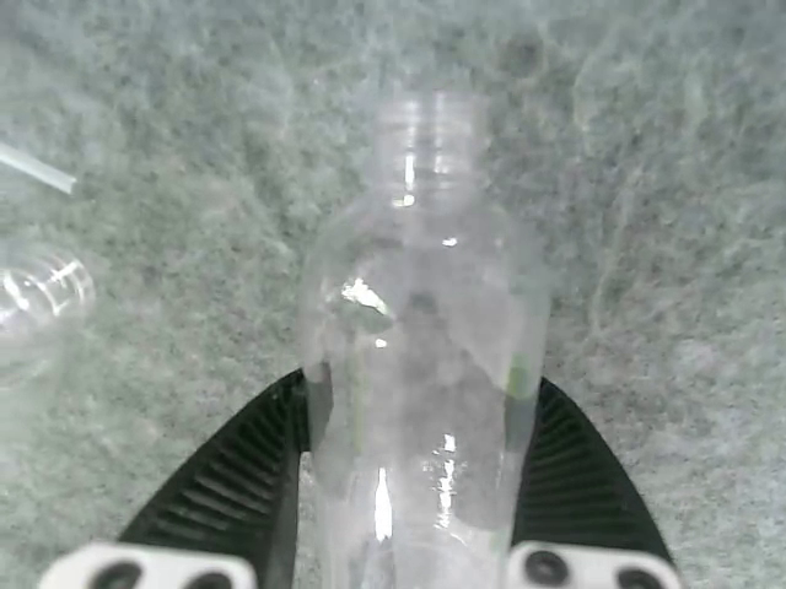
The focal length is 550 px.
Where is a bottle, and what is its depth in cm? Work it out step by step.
Pixel: (424, 315)
Opposite edges: (302, 340), (543, 340)
Apparent size = 543 - 302 = 241 px
Physical size ≈ 5.2 cm
Depth = focal length · physical size / apparent size = 550 · 5.2 / 241 = 11.9 cm
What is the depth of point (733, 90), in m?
0.100
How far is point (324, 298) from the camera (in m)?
0.115
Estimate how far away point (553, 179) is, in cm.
10.9
